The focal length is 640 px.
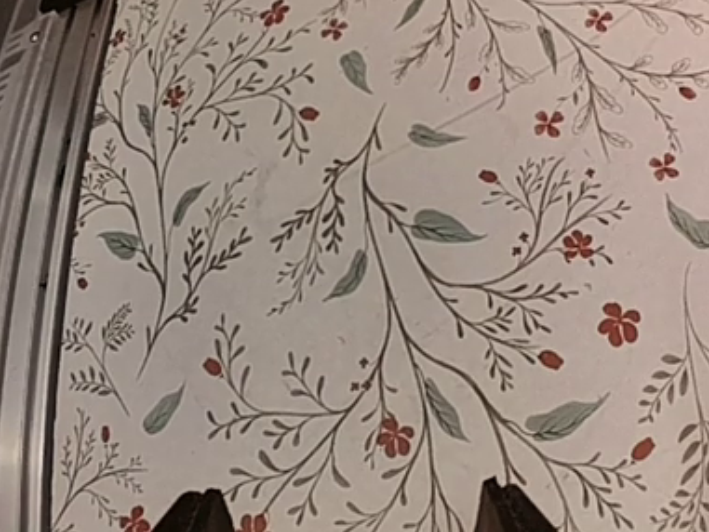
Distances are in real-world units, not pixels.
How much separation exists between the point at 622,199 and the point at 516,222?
0.045 meters

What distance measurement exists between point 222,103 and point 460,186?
0.148 m

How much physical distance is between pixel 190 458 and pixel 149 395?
39mm

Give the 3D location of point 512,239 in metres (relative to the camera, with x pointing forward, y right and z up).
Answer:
(0.253, 0.064, 0.010)

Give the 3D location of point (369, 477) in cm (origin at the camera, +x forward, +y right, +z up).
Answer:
(24.1, 0.6, -8.3)

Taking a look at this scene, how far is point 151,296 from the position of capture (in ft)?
1.016

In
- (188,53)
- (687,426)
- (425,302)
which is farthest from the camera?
(188,53)

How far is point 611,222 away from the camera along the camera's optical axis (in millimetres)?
239

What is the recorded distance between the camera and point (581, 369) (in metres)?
0.226

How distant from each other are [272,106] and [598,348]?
20.2cm

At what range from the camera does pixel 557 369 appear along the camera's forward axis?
0.229 metres

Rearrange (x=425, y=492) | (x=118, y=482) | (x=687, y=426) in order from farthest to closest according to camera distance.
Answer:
(x=118, y=482) → (x=425, y=492) → (x=687, y=426)

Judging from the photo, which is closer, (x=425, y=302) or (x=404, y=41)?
(x=425, y=302)

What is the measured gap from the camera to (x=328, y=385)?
0.260 m

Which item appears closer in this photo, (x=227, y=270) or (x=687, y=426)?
(x=687, y=426)

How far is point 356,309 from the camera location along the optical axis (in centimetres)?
26.7

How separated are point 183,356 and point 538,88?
205mm

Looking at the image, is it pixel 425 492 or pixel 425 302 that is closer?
pixel 425 492

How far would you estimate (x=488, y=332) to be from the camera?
0.799 feet

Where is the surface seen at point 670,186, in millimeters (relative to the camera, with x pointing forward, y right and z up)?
(234, 128, 29)

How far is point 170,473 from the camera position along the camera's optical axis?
27.2 centimetres

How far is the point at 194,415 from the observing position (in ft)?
0.910

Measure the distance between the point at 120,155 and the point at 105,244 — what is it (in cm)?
5.8
